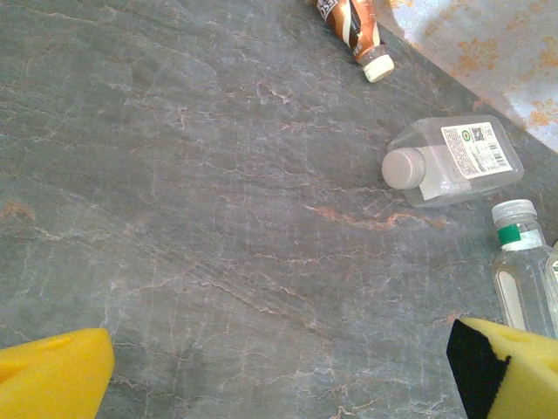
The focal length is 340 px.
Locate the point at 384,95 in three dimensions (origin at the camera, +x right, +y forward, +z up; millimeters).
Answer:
(132, 413, 139)

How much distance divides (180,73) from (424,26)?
0.346 m

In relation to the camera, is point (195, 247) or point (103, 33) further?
point (103, 33)

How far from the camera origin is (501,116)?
19.93 inches

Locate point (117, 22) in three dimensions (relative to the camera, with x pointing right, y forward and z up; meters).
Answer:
(-0.141, 0.303, 0.168)

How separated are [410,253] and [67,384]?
0.323m

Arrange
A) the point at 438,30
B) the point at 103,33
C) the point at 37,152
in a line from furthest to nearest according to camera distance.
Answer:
1. the point at 438,30
2. the point at 103,33
3. the point at 37,152

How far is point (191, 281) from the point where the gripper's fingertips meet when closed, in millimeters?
171

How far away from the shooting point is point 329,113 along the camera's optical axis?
0.366m

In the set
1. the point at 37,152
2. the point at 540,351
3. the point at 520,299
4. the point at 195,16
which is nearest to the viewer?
the point at 540,351

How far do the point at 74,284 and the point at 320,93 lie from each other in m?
0.292

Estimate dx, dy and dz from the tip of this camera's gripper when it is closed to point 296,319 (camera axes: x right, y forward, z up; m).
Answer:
(0.016, 0.179, -0.052)

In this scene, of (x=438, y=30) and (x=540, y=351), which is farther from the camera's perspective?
(x=438, y=30)

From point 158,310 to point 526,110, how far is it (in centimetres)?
56.5

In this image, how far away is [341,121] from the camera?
369 millimetres

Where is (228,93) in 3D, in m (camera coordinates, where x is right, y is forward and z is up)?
(-0.043, 0.323, 0.110)

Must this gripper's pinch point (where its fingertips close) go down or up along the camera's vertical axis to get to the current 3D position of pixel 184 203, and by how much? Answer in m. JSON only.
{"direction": "up", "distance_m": 0.040}

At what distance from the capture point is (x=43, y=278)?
0.712ft

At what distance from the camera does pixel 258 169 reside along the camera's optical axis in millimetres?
307

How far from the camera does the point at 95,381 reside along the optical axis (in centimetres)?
8.8

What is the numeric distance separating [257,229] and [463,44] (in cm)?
39.8

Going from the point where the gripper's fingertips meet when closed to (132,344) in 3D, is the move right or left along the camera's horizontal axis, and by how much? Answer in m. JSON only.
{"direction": "left", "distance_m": 0.095}

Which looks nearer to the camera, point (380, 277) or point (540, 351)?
point (540, 351)

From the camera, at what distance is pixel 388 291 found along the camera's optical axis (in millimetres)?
317

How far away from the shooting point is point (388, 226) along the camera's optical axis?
1.129 feet

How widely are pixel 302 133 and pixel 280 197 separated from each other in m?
0.078

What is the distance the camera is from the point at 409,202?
36.1 centimetres
